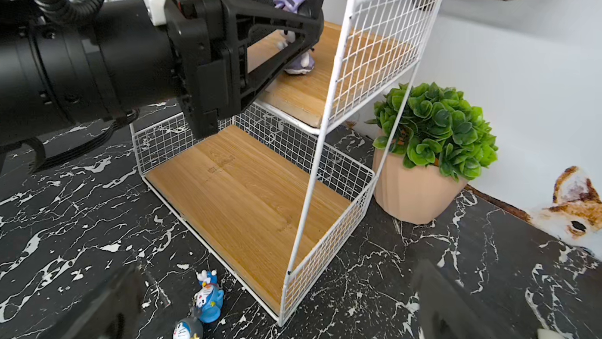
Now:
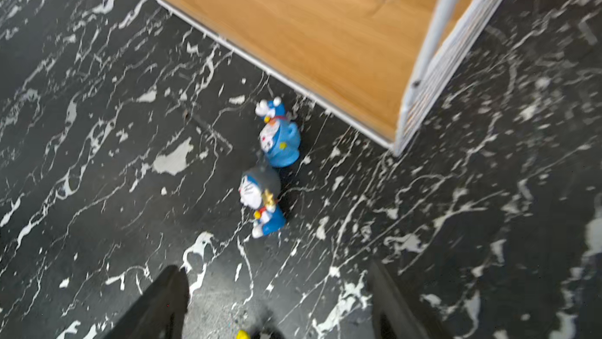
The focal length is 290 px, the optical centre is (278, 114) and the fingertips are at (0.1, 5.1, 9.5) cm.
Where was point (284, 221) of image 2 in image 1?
out of view
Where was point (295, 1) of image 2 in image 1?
[236, 209]
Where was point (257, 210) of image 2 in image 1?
out of view
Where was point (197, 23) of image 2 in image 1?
[167, 202]
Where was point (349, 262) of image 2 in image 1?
out of view
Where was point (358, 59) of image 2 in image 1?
[267, 256]
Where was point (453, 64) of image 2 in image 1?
[317, 272]
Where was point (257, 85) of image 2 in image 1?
[200, 258]
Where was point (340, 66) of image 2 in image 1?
[256, 258]
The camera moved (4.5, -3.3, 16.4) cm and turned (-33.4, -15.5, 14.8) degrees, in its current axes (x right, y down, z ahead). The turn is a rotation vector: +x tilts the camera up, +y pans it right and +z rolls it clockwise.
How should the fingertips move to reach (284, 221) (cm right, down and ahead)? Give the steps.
In image 1: out of view, so can't triangulate
Depth by eye: about 20.0 cm
Right of the camera: about 0.4 cm
Down from the camera: about 6.9 cm
Offset = (right, down, depth) - fingertips = (0.4, 6.9, 20.0) - (0.1, 5.1, 9.5) = (0.3, 1.8, 10.5) cm
Is that point where the fingertips would close? no
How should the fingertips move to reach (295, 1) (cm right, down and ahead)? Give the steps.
In image 1: (236, 209)
Lens distortion: small, but non-square pixels can throw off triangulation
Depth by eye: about 25.9 cm
Right of the camera: about 1.5 cm
Down from the camera: about -9.4 cm
Offset = (right, down, depth) - fingertips = (1.5, -9.4, 25.9) - (0.1, 5.1, 9.5) = (1.4, -14.5, 16.4) cm
Is that point where the fingertips would close? no
